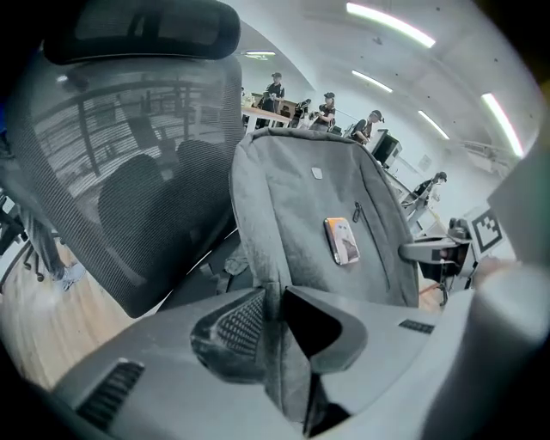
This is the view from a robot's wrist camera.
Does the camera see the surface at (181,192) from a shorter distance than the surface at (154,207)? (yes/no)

no

